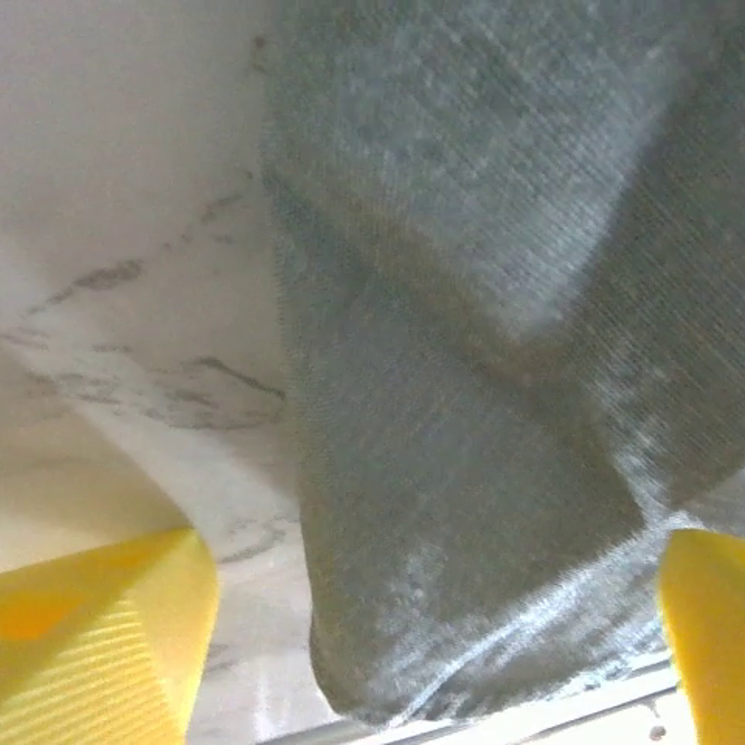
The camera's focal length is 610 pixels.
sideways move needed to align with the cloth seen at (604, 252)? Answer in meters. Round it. 0.02 right
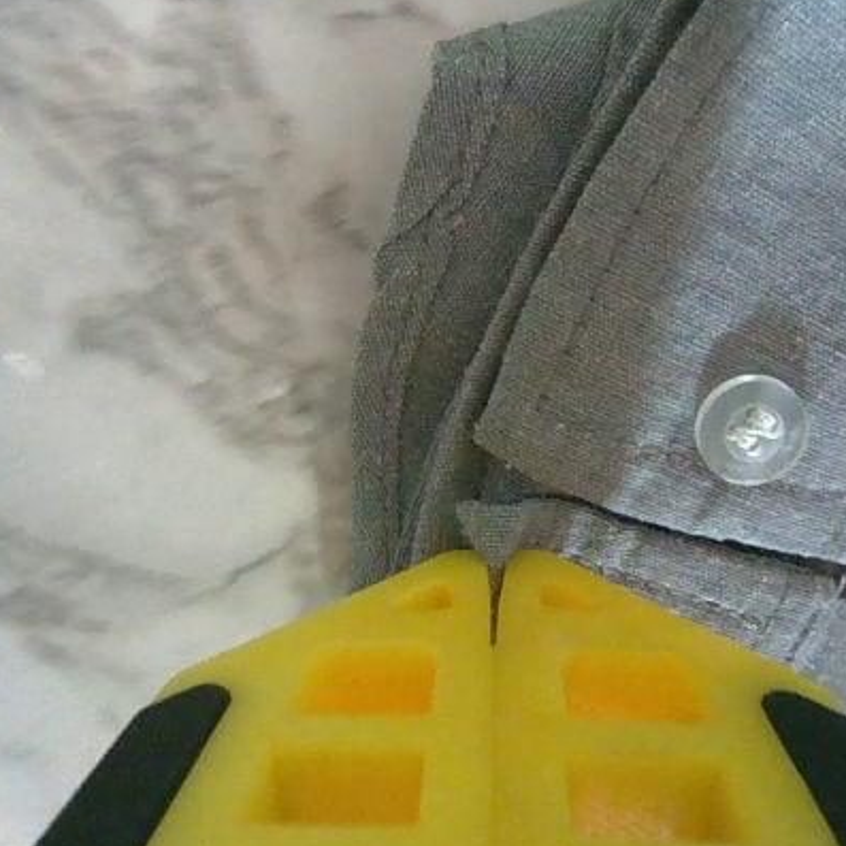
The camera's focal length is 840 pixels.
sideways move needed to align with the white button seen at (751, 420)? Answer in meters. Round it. 0.03 right
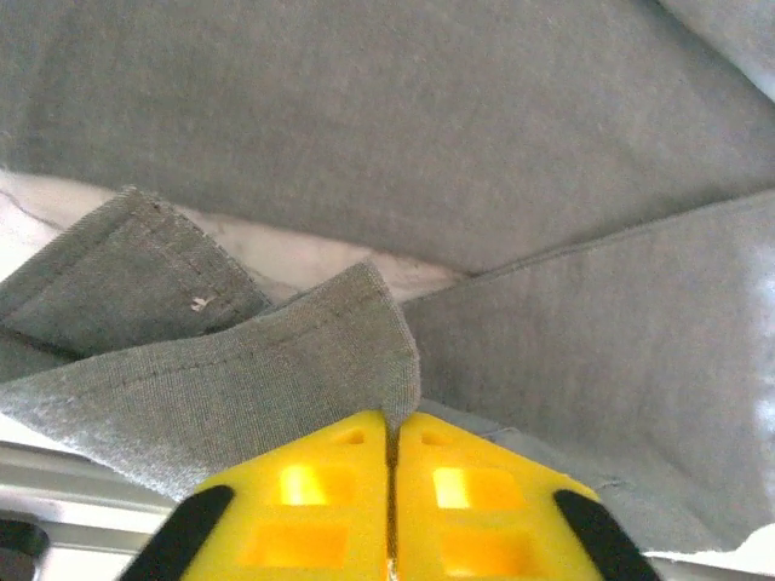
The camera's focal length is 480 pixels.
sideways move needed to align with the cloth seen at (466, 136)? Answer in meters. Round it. 0.02 right
